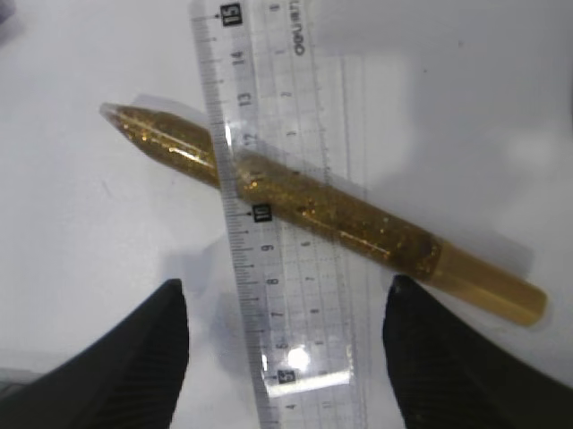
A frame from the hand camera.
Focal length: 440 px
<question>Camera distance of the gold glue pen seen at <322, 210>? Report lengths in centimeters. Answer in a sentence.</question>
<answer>Measured from the camera, the gold glue pen seen at <322, 210> is 11.8 cm away.</answer>
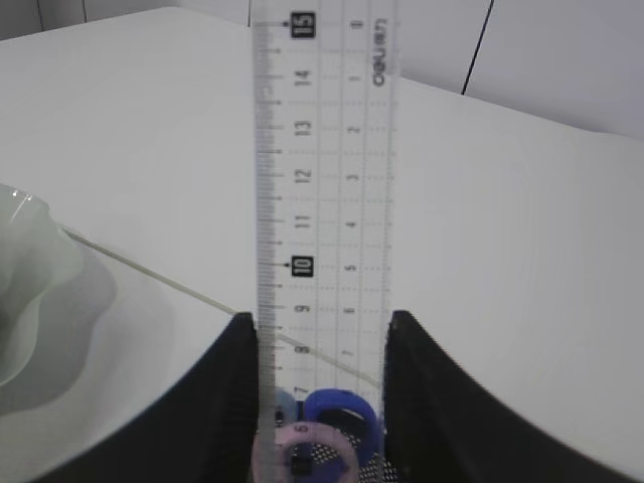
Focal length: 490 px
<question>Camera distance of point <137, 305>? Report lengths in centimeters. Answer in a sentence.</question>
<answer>Measured from the camera, point <137, 305> is 33.2 cm away.</answer>
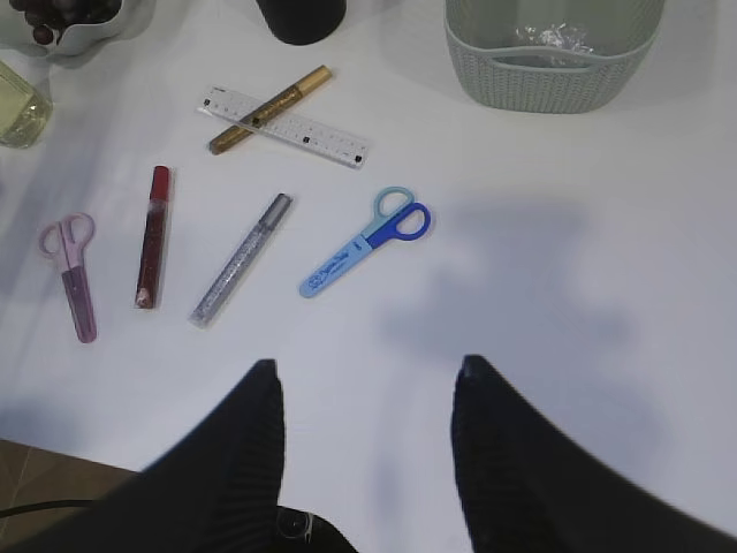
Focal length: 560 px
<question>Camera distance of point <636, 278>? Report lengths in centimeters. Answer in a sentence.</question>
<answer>Measured from the camera, point <636, 278> is 41.8 cm away.</answer>
